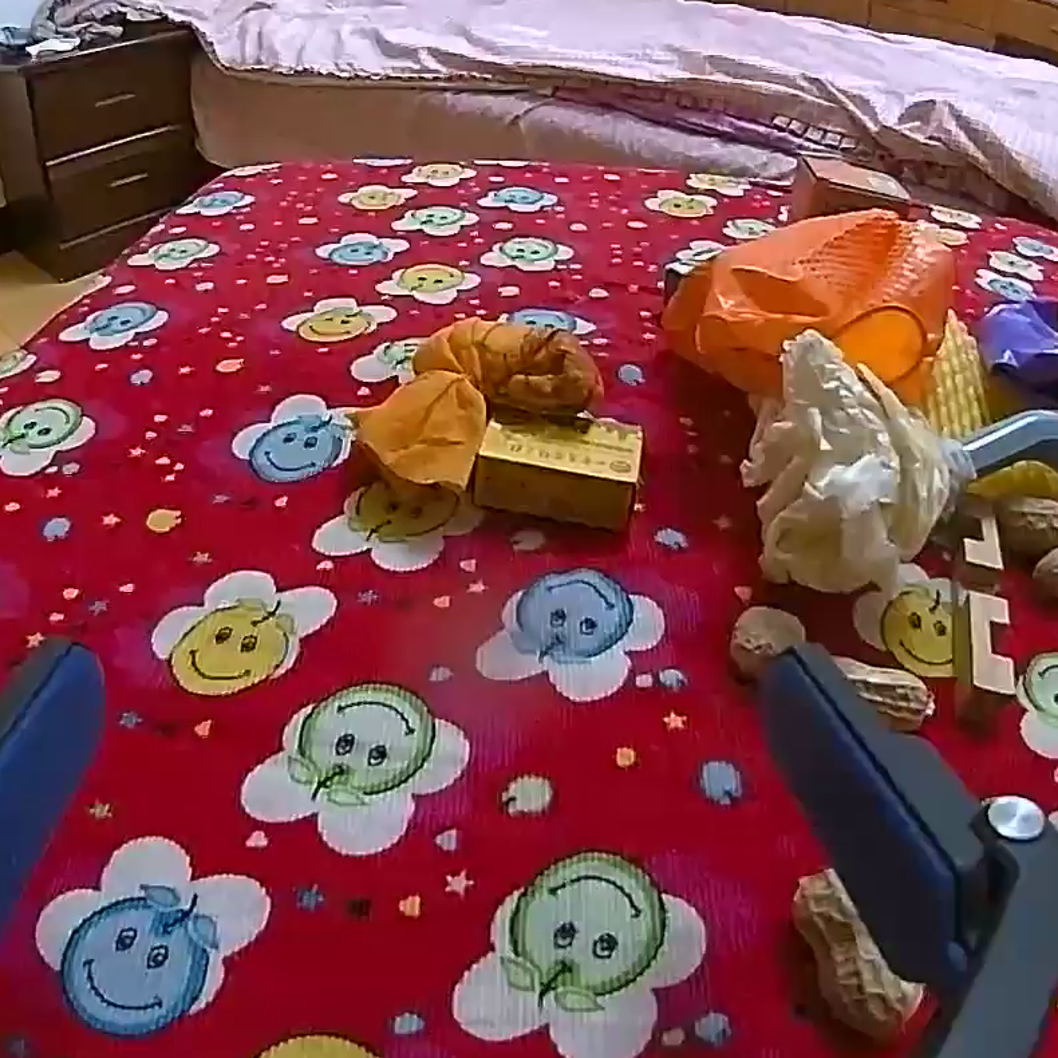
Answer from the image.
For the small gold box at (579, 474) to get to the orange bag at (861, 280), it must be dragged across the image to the right.
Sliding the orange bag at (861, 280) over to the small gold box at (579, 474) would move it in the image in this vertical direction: down.
